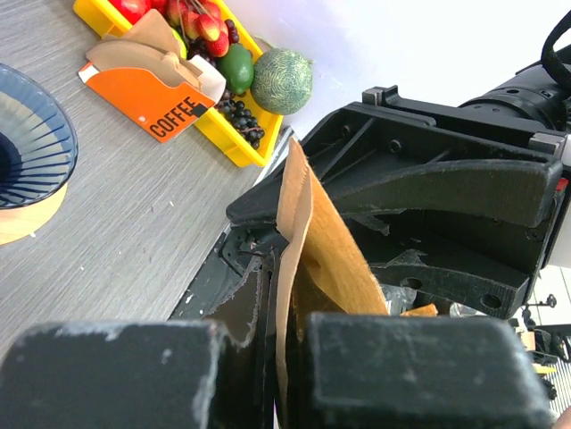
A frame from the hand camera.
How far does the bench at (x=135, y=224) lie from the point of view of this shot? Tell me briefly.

Maybe 47.0 centimetres.

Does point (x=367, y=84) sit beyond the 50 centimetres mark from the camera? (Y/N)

Y

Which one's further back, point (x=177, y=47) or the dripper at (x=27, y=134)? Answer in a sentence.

Point (x=177, y=47) sits farther back.

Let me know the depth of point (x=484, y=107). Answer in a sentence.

I'd estimate 17.0 centimetres.

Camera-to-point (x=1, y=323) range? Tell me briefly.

Maybe 33.5 centimetres.

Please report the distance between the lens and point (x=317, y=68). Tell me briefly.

Roughly 73.5 centimetres.

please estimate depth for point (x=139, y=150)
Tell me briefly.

50.4 centimetres or so.

